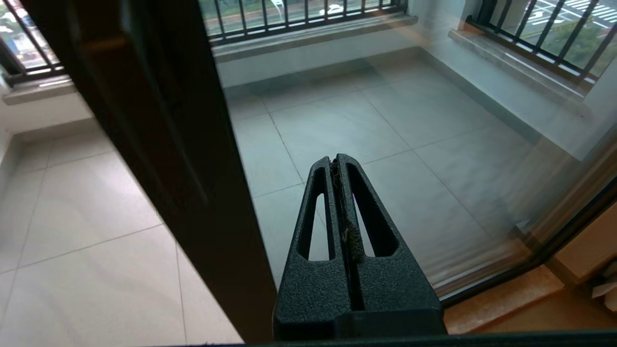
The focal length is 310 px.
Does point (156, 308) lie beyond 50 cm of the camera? Yes
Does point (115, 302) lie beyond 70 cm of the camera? Yes
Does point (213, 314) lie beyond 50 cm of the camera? Yes
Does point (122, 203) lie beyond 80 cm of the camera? Yes
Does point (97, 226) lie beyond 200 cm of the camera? No
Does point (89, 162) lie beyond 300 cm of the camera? No
